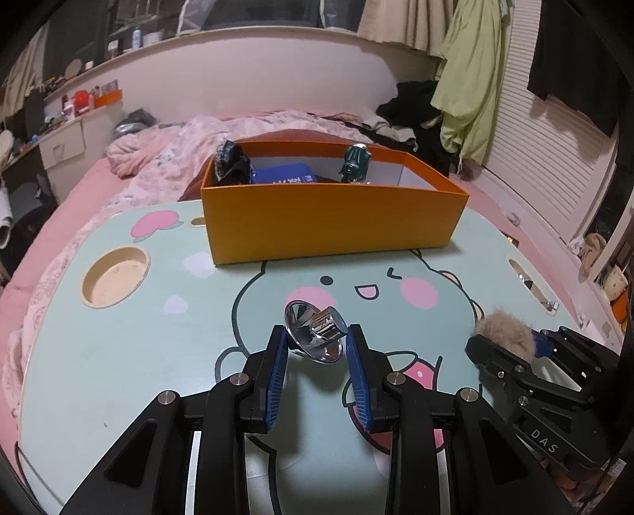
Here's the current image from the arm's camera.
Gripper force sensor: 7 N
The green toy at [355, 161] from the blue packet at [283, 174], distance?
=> 3.4 inches
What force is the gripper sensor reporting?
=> 7 N
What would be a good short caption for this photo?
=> Gripper holding a shiny metal object in a bedroom
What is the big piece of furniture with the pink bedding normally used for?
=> Sleeping
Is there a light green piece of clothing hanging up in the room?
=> Yes, a light green garment hangs on the right side near the back.
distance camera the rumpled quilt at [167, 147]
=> 22.1 inches
